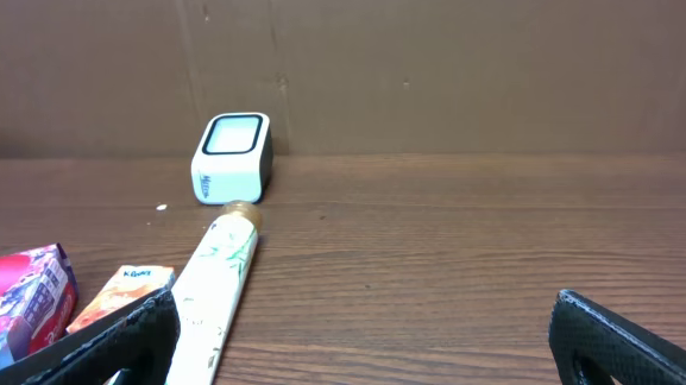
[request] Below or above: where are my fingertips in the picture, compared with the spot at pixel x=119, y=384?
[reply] above
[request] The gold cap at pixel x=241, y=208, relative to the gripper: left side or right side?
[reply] left
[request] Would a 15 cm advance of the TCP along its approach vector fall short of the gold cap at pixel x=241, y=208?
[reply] yes
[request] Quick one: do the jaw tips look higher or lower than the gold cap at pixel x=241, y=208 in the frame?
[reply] lower
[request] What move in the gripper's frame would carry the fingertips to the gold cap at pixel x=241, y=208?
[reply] 13.3 cm left, then 14.4 cm down, then 29.4 cm forward
